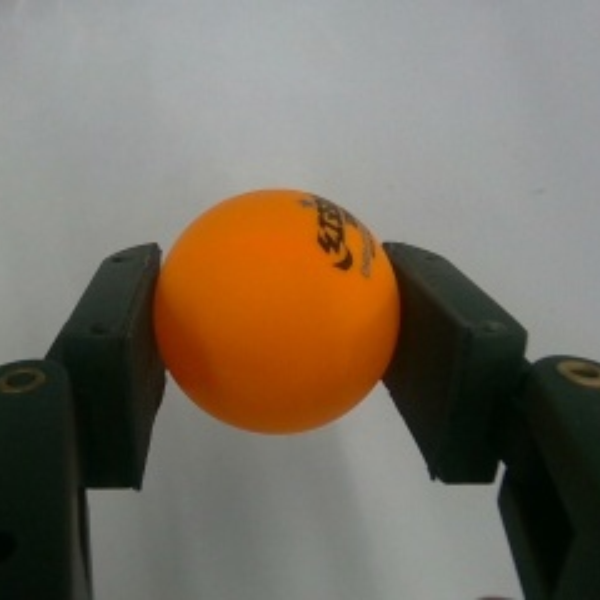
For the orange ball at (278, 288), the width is 41 millimeters.
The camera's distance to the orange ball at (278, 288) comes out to 84 millimeters.
